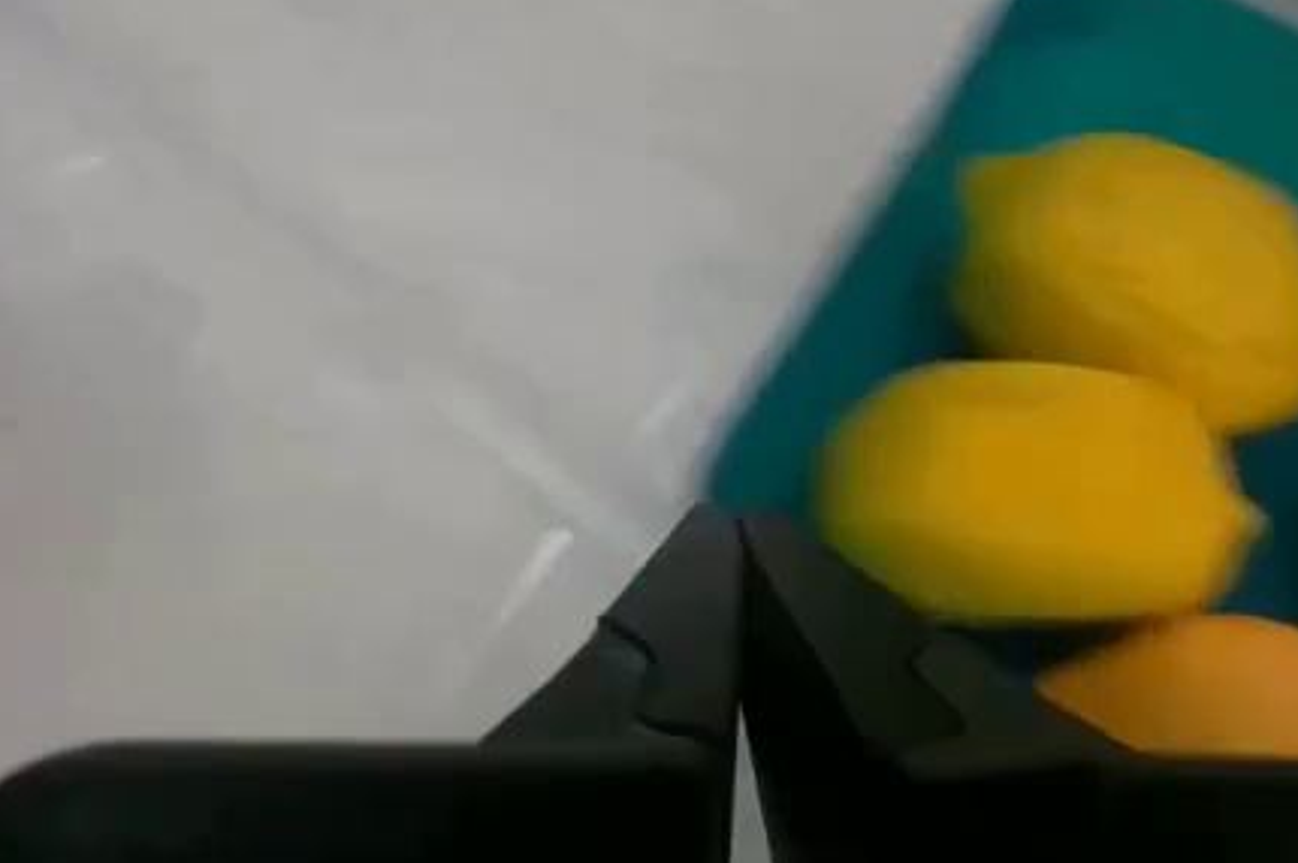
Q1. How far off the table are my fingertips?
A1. 77mm.

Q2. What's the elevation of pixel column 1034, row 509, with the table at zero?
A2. 48mm.

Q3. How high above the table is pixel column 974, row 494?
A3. 47mm.

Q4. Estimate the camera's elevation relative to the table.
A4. 186mm.

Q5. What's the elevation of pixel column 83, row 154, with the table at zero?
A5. 0mm.

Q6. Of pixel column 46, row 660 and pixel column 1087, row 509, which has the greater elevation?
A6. Pixel column 1087, row 509.

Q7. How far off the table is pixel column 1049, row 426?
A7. 47mm.

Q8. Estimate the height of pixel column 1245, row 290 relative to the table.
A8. 46mm.

